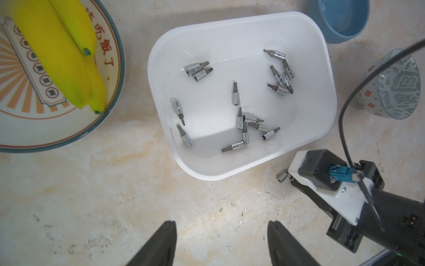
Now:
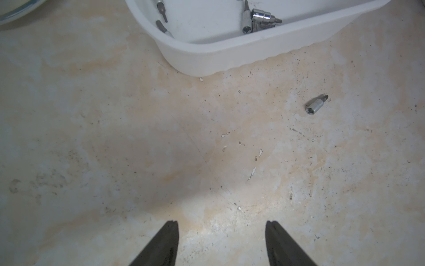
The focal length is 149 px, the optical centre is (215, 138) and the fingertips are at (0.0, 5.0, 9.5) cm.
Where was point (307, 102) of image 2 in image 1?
[278, 173]
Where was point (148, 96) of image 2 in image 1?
[169, 176]
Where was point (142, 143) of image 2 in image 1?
[164, 210]
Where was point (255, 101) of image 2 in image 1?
[243, 174]
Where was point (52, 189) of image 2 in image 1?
[100, 249]
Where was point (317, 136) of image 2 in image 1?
[283, 196]
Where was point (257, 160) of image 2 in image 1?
[243, 215]
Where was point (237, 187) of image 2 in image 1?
[229, 234]
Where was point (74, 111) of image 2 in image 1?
[115, 192]
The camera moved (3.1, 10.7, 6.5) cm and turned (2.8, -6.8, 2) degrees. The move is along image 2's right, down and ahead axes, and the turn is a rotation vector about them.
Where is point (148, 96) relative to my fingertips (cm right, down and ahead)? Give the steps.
Match in image 1: (169, 176)
Lens distortion: small
Without the rotation = (169, 176) rotated by (-2.8, 6.8, -2) degrees = (189, 184)
Disparity in y = 184 − 96 = 88 px
Pixels from centre = 184 − 138 = 46 px
Depth = (focal length × move down − pixels from centre × move ahead) ÷ disparity = (149 × 10.7 − 46 × 6.5) ÷ 88 = (1594.3 − 299) ÷ 88 = 1295.3 ÷ 88 = 14.7 cm
Right of the camera ≈ -6.7 cm
Down from the camera ≈ -3.9 cm
From the fingertips = (right, down, depth) − fingertips = (-6.7, -3.9, 14.7) − (0.0, 5.0, 9.5) = (-6.7, -8.9, 5.2) cm
Between the fingers? no
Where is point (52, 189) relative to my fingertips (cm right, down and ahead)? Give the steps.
Match in image 1: (100, 249)
Lens distortion: small
Without the rotation = (100, 249) rotated by (-2.8, 6.8, -2) degrees = (126, 255)
Disparity in x = 126 − 52 = 74 px
Pixels from centre = 126 − 215 = -89 px
Depth = (focal length × move right − pixels from centre × move ahead) ÷ disparity = (149 × 3.1 − (-89) × 6.5) ÷ 74 = (461.9 − (-578.5)) ÷ 74 = 1040.4 ÷ 74 = 14.1 cm
Right of the camera ≈ -15.6 cm
Down from the camera ≈ 4.5 cm
From the fingertips = (right, down, depth) − fingertips = (-15.6, 4.5, 14.1) − (0.0, 5.0, 9.5) = (-15.6, -0.5, 4.6) cm
Between the fingers? no
